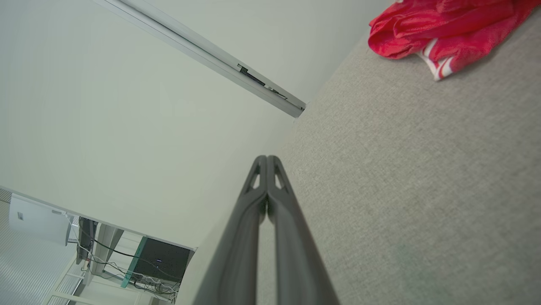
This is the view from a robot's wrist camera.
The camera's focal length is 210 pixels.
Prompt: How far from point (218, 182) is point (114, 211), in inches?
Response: roughly 22.6 inches

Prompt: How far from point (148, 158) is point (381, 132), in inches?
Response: roughly 33.9 inches

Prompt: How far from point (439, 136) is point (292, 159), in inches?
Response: roughly 8.3 inches

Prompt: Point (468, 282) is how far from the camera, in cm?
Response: roughly 10.8 centimeters

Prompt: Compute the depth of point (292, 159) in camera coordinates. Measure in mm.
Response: roughly 342 millimeters

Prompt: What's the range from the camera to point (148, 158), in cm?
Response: roughly 82.6 centimeters

